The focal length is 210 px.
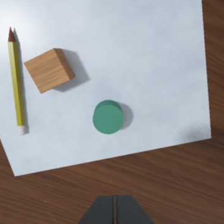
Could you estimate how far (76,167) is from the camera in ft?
1.027

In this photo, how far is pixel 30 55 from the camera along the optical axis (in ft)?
0.869

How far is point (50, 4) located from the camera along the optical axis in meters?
0.248

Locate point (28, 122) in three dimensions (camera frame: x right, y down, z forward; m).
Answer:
(-0.116, 0.014, 0.290)

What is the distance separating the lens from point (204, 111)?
0.289 meters

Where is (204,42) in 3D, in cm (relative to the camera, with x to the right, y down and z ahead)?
(12.0, -9.0, 26.2)

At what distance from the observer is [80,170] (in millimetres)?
314

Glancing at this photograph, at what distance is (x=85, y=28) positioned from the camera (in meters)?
0.256

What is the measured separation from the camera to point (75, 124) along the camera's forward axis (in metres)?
0.292

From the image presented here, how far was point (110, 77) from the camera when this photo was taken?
0.898ft

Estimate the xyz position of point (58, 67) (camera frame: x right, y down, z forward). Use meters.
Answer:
(-0.060, -0.050, 0.232)

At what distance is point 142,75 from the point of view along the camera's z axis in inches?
10.77
